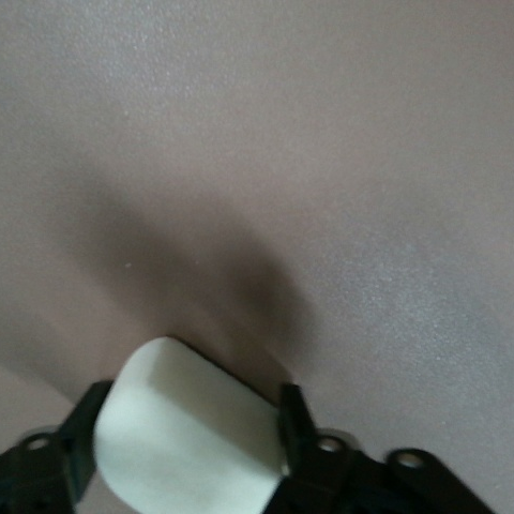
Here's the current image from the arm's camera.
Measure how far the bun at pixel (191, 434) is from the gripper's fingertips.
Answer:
Roughly 5.5 cm.
